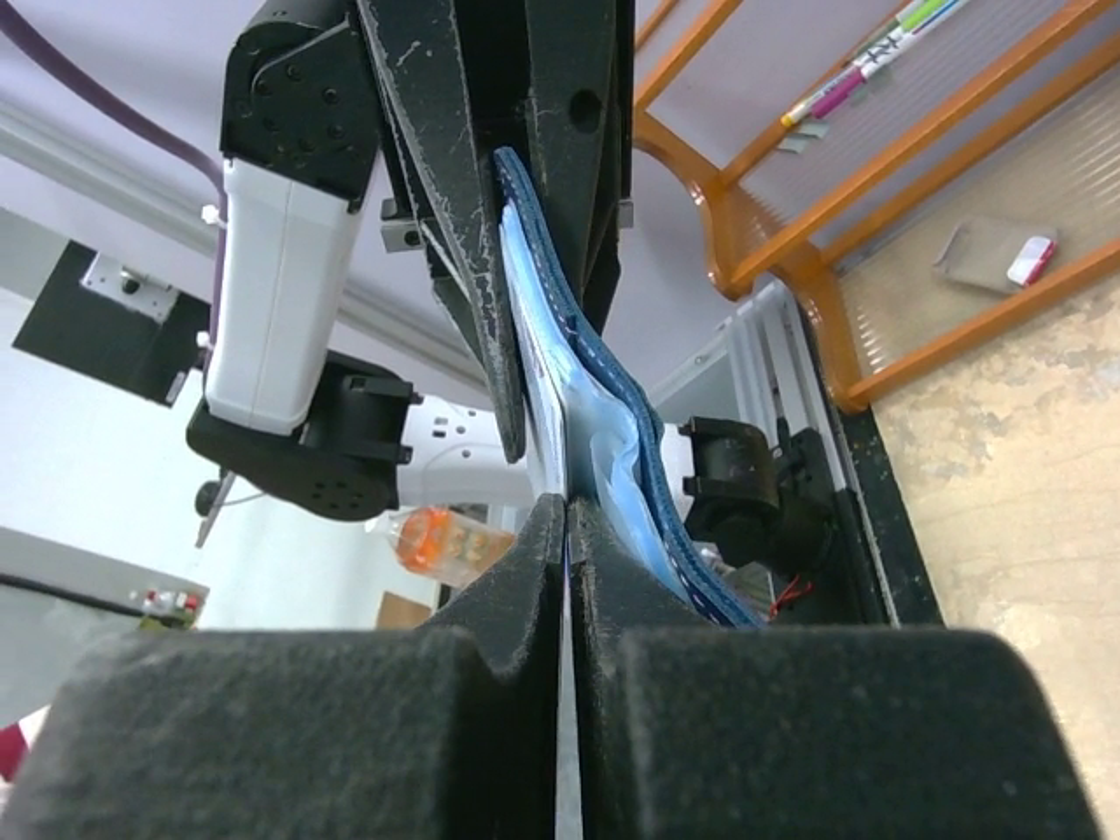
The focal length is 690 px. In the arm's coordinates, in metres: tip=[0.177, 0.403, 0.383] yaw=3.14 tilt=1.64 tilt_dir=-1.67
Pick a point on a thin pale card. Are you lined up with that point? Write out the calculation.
Thin pale card: pixel (552, 438)
Where the gripper would land if it went straight down: right of the image
Gap right in the image ≈ 0.013 m, after correcting for the viewing angle (in raw pixels, the point is left of the landing spot)
Gap up in the image ≈ 0.002 m
Image right, in the arm's axes = (cos(yaw), sin(yaw)) = (cos(3.14), sin(3.14)) = (-1.000, 0.002)
Image up, in the arm's axes = (-sin(yaw), cos(yaw)) = (-0.002, -1.000)
Move = gap right · image right + gap up · image up = 0.013 · (-1.000, 0.002) + 0.002 · (-0.002, -1.000) = (-0.013, -0.002) m
Goal = tip + move = (0.177, 0.403) + (-0.013, -0.002) = (0.164, 0.401) m
Distance to move = √((-0.013)² + (-0.002)²) = 0.013 m
Lined up (within 0.02 m)? 0.013 < 0.02, so yes
